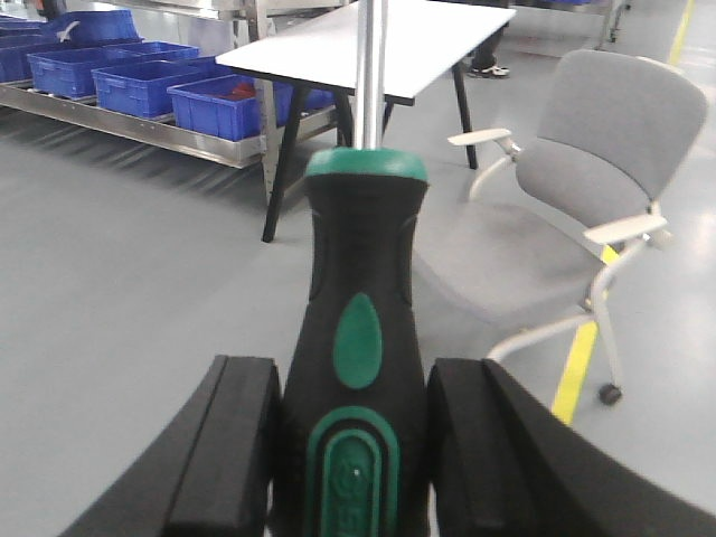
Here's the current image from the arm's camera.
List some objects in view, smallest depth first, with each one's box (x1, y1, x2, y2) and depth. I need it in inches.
1. gray office chair: [415, 50, 707, 404]; 52.4 in
2. blue plastic bin: [168, 75, 291, 141]; 82.3 in
3. metal rack: [0, 0, 345, 200]; 85.4 in
4. blue plastic bin: [92, 62, 202, 119]; 88.4 in
5. blue plastic bin: [28, 48, 139, 98]; 96.4 in
6. blue plastic bin: [41, 10, 141, 47]; 118.5 in
7. blue plastic bin: [107, 41, 199, 62]; 122.0 in
8. blue plastic bin: [0, 19, 44, 37]; 126.2 in

